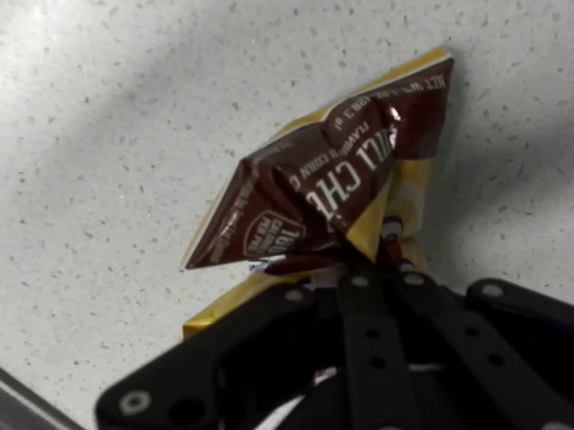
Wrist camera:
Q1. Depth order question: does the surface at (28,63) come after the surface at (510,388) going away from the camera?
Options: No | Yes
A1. Yes

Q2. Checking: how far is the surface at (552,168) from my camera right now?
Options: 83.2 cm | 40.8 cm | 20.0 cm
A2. 20.0 cm

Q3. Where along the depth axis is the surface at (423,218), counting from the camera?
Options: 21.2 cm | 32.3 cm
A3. 21.2 cm

